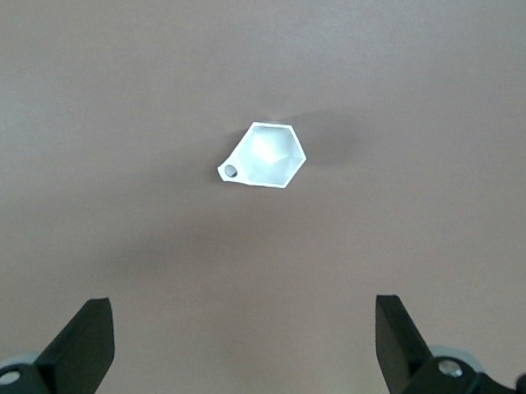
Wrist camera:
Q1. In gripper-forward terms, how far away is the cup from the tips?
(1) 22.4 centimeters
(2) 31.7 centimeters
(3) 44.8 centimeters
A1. (3) 44.8 centimeters

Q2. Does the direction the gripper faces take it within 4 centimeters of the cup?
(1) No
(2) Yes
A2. (2) Yes

